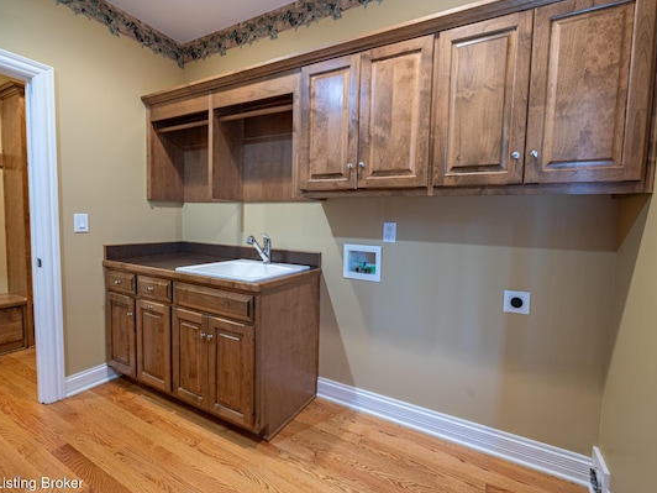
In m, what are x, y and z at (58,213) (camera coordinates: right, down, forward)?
(-1.73, -0.22, 2.10)

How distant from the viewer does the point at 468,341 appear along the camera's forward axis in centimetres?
171

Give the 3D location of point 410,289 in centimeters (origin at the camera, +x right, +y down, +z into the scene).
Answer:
(49, 25, 185)

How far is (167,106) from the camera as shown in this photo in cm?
242

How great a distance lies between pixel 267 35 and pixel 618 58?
209cm

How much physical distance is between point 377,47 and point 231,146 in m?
1.26

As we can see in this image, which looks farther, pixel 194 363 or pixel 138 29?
pixel 138 29

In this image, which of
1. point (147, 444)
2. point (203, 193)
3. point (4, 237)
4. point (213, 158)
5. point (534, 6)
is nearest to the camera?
point (534, 6)

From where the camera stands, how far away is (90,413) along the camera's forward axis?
203cm

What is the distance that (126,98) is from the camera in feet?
7.95

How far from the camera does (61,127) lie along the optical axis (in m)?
2.10

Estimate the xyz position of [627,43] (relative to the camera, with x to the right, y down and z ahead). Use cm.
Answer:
(105, -71, 106)

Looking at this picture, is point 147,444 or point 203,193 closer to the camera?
point 147,444

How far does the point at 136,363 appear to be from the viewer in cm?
221

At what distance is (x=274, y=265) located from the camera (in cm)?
221

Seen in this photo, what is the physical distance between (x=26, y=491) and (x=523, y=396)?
2357mm

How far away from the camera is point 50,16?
2003mm

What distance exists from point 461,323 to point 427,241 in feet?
1.58

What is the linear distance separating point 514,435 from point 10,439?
2.68 metres

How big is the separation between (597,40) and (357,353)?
189cm

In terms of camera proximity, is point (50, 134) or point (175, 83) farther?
point (175, 83)

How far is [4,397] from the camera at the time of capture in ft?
7.12

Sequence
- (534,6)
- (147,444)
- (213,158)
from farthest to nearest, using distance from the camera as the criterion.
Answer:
(213,158)
(147,444)
(534,6)
